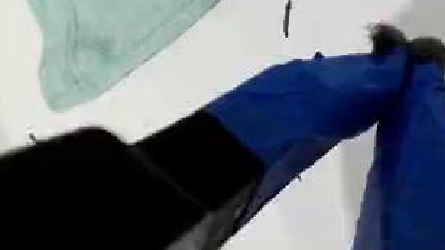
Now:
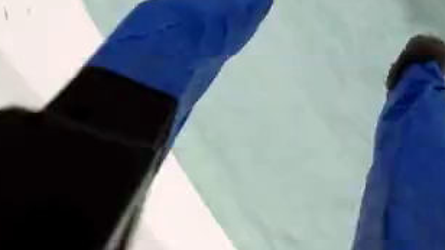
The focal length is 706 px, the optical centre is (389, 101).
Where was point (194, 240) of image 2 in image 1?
out of view
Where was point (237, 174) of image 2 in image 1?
out of view
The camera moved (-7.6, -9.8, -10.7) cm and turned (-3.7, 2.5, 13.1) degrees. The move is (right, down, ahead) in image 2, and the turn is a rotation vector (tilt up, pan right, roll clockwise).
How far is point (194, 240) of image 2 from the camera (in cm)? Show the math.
Match in image 1: out of view, so can't triangulate
Estimated depth ≈ 39.2 cm
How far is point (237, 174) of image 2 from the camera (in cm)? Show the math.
Match in image 1: out of view, so can't triangulate
Estimated depth ≈ 36.4 cm
